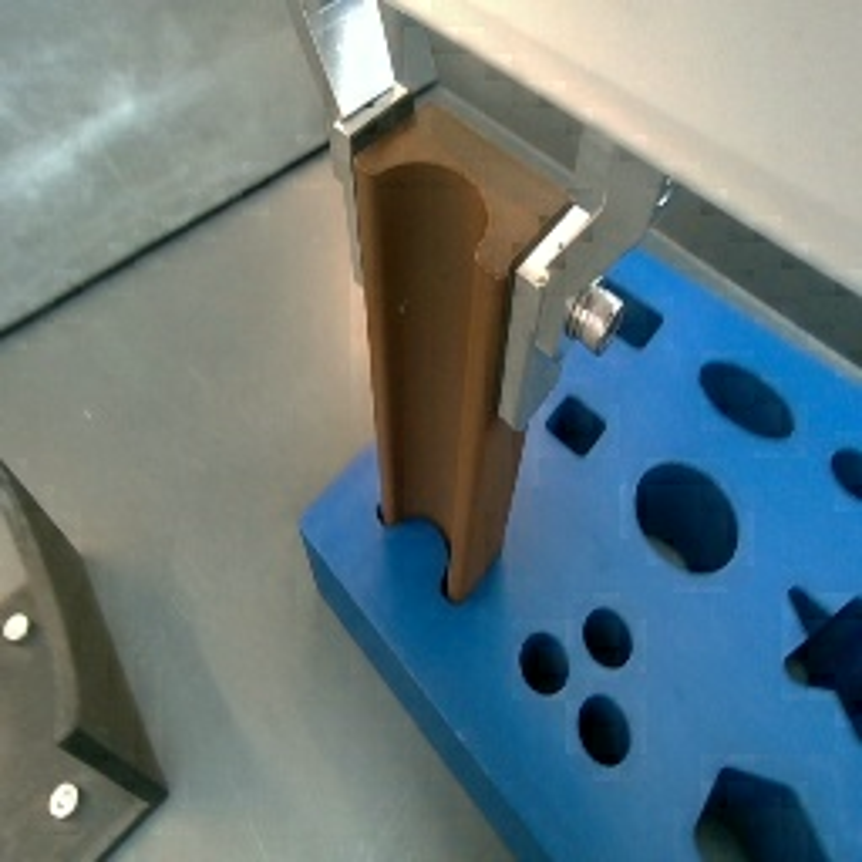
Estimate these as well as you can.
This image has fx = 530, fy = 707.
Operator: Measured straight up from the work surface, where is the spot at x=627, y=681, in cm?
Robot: about 4.8 centimeters
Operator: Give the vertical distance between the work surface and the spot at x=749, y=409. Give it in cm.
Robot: about 3.1 centimeters
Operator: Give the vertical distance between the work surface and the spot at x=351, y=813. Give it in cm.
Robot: about 0.0 centimeters
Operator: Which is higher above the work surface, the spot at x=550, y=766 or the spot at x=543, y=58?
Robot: the spot at x=543, y=58
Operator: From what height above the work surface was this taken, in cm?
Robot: about 24.1 centimeters
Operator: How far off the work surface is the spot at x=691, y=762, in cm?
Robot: about 4.9 centimeters
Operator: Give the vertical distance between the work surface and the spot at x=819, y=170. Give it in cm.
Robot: about 20.4 centimeters
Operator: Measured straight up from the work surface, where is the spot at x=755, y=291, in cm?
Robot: about 0.0 centimeters
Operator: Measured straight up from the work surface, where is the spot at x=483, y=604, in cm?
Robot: about 4.8 centimeters
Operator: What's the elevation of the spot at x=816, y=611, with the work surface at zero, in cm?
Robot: about 4.5 centimeters
